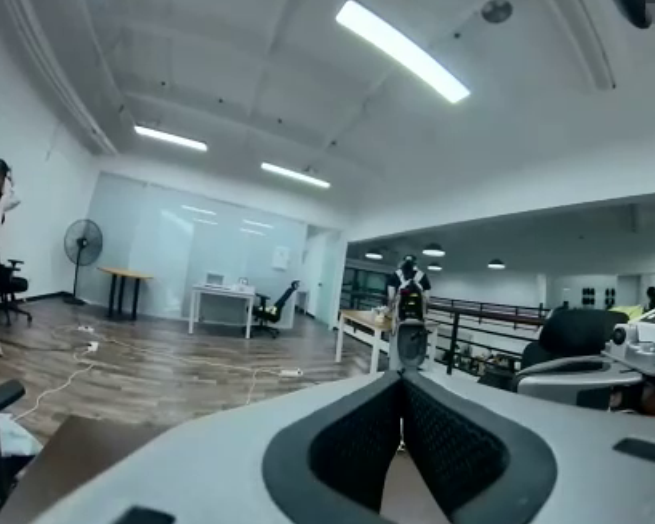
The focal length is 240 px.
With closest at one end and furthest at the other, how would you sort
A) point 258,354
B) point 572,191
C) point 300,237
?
1. point 572,191
2. point 258,354
3. point 300,237

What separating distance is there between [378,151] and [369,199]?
1.06 metres

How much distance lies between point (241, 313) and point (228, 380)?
7.519ft

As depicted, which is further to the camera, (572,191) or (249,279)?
(249,279)

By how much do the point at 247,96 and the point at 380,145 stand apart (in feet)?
7.63

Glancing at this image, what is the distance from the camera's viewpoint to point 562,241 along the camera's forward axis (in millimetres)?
2882

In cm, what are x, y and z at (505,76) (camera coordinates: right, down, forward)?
(184.2, -210.7, 178.0)

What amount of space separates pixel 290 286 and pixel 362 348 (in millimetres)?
1823

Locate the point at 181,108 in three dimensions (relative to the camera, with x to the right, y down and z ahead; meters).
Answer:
(-2.718, -2.626, 3.759)

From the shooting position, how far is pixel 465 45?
1.66 metres

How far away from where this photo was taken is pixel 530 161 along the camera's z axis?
186.5 cm

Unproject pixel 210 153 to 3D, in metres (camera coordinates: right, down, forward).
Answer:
(-2.483, -2.176, 4.738)

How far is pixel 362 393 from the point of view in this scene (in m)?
0.09

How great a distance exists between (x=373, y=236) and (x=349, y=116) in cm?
220.9

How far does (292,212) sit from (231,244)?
139.7 cm

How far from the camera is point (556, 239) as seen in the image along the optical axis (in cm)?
297.2

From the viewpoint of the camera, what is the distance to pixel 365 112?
10.536 ft

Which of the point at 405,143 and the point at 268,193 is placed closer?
the point at 405,143

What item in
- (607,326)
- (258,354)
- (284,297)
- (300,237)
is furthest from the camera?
(300,237)

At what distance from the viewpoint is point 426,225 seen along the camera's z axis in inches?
130.85

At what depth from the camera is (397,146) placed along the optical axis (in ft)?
12.36

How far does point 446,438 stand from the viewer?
0.07 m

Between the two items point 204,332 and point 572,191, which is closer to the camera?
point 572,191
